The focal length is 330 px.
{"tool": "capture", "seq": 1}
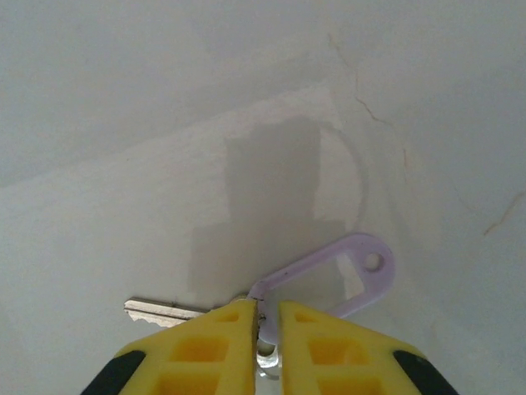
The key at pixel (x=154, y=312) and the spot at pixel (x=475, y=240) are 10.4 centimetres apart.
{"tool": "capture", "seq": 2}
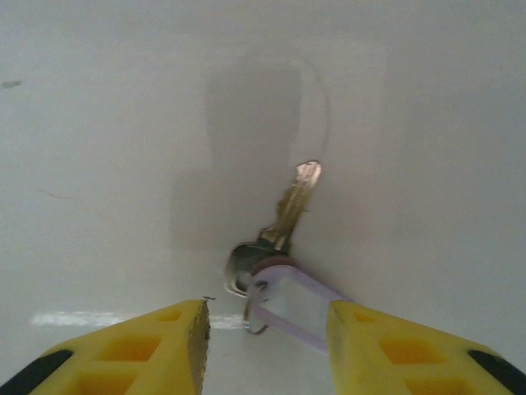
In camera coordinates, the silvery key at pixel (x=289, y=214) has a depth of 10.9 centimetres.
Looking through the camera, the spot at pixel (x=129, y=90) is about 9.7 centimetres away.
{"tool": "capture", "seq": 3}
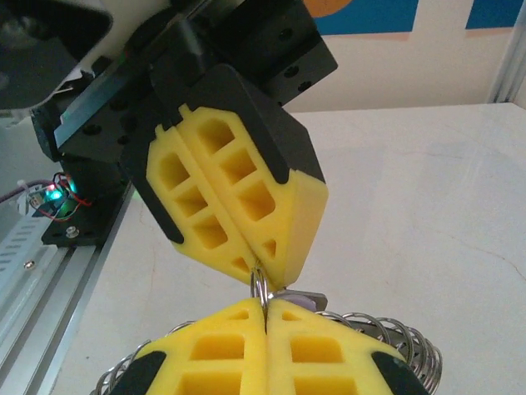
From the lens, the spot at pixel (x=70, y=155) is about 36.9 centimetres away.
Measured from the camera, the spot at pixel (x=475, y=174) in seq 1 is 9.9 centimetres away.
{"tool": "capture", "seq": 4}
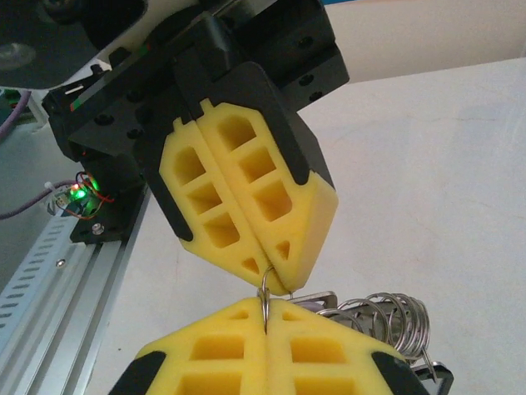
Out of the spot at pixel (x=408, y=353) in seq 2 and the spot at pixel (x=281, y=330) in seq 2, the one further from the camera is the spot at pixel (x=281, y=330) in seq 2.
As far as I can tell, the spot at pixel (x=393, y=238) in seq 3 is 35.8 centimetres from the camera.
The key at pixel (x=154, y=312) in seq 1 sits 10.6 centimetres from the camera.
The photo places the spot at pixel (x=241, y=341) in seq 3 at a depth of 7.1 centimetres.
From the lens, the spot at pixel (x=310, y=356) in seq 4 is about 7.3 centimetres away.
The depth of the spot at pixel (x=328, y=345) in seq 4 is 7.2 centimetres.
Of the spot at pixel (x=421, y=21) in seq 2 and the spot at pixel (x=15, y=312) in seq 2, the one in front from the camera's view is the spot at pixel (x=421, y=21) in seq 2.
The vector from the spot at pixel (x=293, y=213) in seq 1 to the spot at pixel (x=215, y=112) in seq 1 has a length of 3.9 centimetres.
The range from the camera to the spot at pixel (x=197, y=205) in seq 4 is 10.9 centimetres.
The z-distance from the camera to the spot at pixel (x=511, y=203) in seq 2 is 11.1 centimetres.
